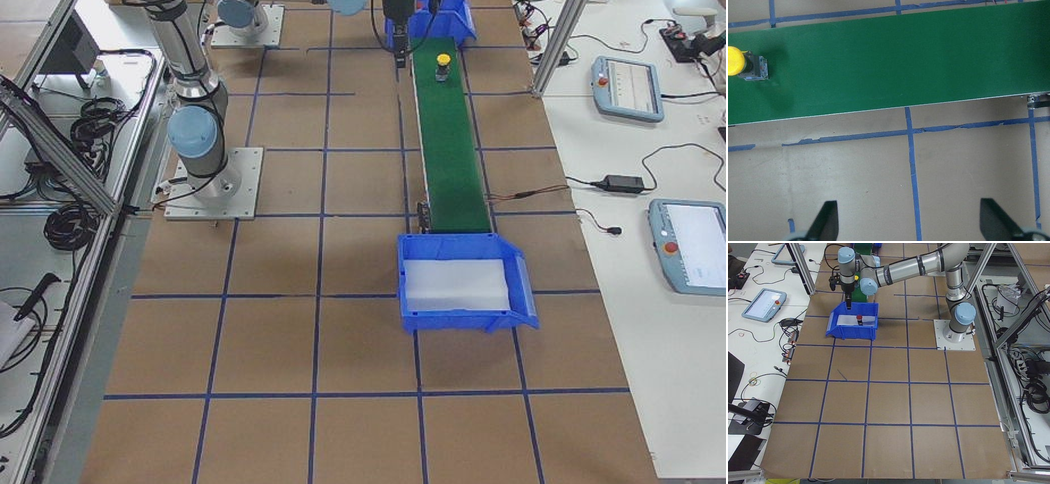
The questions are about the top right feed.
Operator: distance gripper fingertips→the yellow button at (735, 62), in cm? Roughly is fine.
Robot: Estimated at 29 cm.
